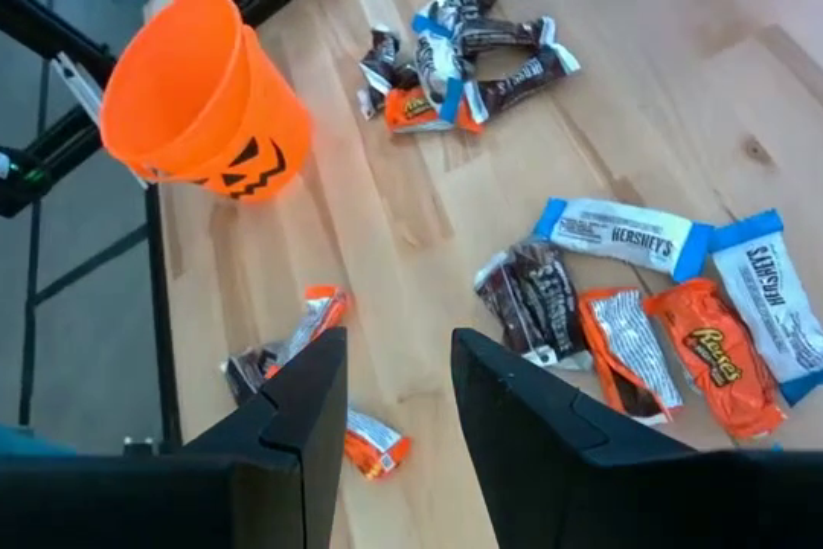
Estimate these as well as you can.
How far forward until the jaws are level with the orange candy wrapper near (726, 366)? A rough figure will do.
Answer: 11 centimeters.
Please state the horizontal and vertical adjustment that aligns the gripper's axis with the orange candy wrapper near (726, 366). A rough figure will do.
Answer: 16 centimeters to the right; 7 centimeters down.
